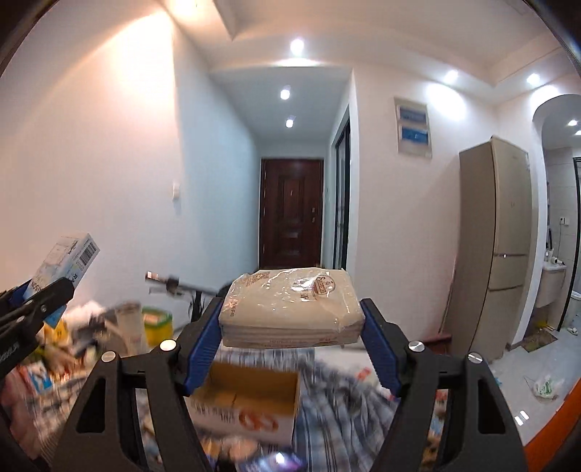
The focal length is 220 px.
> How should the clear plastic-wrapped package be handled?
Grip it gently from both sides so the wrapping doesn't tear or slip.
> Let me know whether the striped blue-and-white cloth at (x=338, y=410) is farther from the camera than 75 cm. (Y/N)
N
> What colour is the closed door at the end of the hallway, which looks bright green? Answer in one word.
Brown
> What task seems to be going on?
The gripper seems to be holding a clear plastic-wrapped package above a cluttered area, perhaps to tidy up.
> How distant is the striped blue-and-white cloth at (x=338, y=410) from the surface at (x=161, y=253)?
128.5 cm
